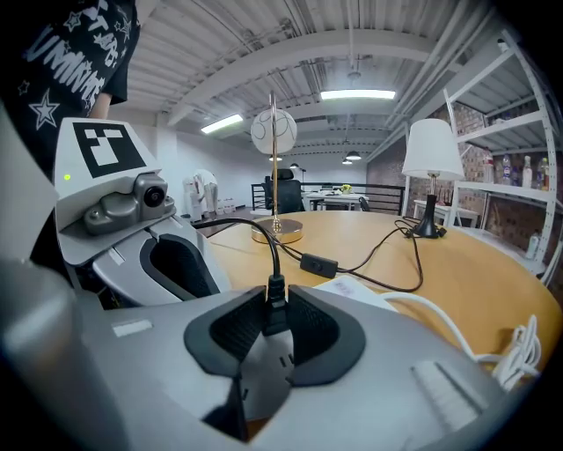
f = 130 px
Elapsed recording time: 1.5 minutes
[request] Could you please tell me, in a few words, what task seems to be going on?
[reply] handling a black cable
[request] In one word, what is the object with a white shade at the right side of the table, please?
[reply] lamp
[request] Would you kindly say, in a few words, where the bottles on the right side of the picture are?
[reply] on the white shelves
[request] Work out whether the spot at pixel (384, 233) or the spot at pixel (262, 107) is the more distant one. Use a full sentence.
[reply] Between the spot at pixel (384, 233) and the spot at pixel (262, 107), the one lying at greater depth is the spot at pixel (262, 107).
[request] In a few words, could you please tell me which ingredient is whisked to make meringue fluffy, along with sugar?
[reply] egg whites
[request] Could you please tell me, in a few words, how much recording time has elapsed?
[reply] 1.5 minutes
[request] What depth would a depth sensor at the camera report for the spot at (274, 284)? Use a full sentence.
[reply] Along the camera's viewing axis, the spot at (274, 284) is 0.3 ft out.
